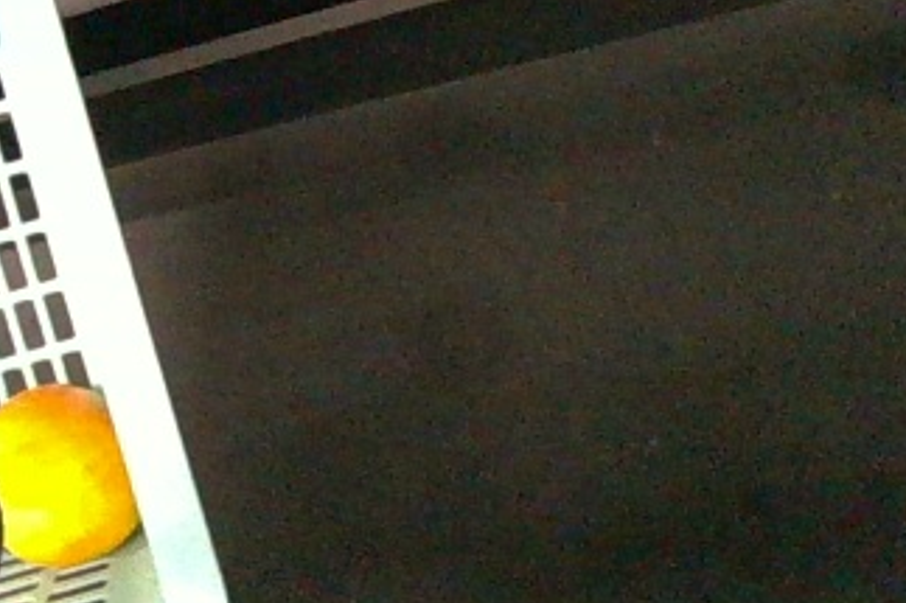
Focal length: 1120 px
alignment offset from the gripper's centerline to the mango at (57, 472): 10.9 cm left and 21.1 cm down
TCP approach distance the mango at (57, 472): 22.9 cm
